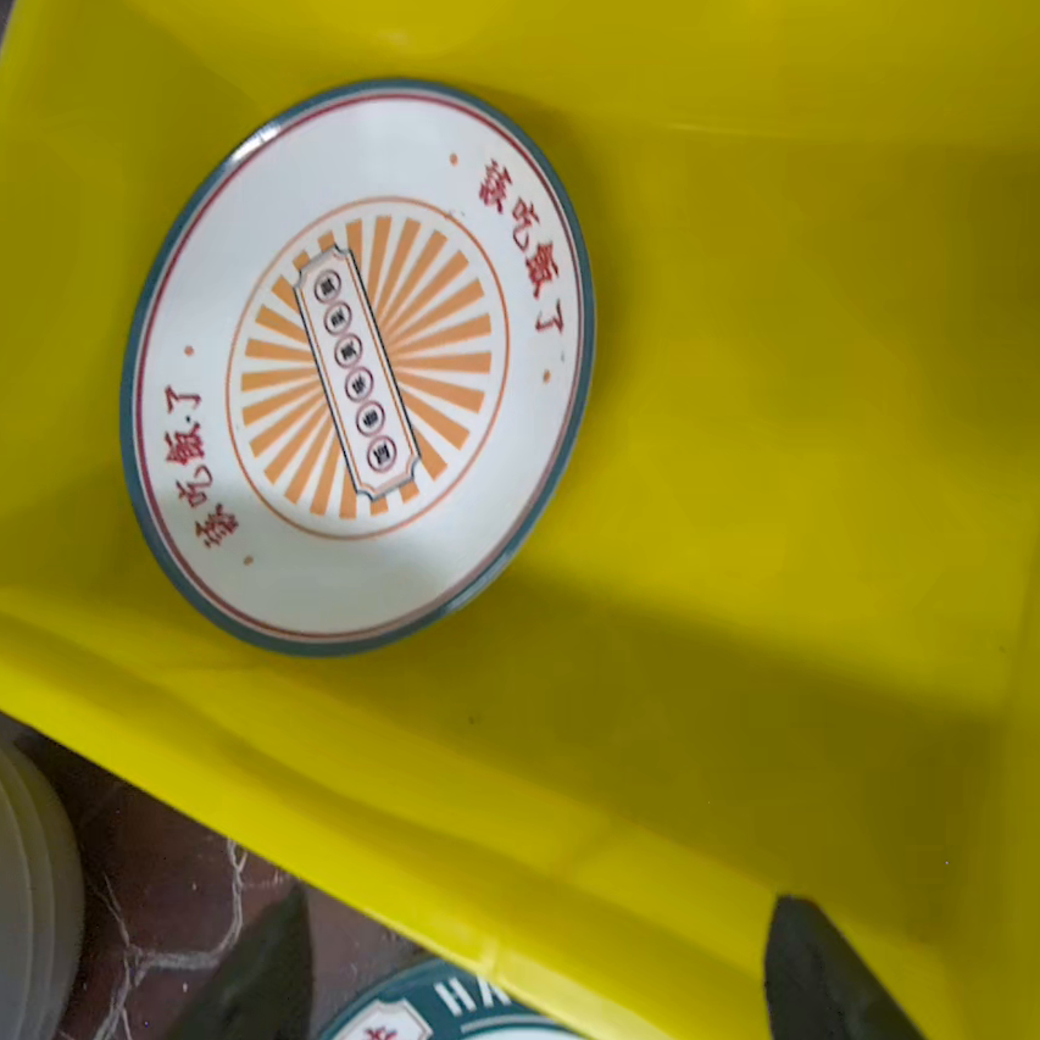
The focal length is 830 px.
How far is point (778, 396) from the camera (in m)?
0.261
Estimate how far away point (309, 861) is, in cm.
19.4
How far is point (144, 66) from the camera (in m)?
0.323
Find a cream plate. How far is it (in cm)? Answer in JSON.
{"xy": [362, 334], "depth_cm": 31.5}
